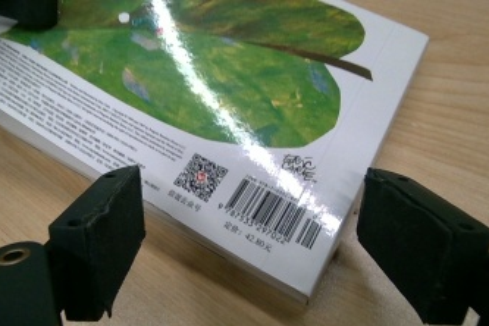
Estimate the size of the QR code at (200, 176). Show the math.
Actual size ≈ 1.4 cm
Edges: (192, 192), (210, 160)
Apparent size = √((210 − 192)² + (192 − 160)²) = 37 px
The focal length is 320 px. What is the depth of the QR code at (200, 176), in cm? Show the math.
Depth = focal length × actual size ÷ apparent size = 320 × 1.4 ÷ 37 = 12.1 cm
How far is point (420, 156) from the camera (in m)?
0.13
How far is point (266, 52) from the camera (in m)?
0.13
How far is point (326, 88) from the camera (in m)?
0.11
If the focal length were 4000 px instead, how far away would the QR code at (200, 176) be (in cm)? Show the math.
Depth = focal length × actual size ÷ apparent size = 4000 × 1.4 ÷ 37 = 151.4 cm
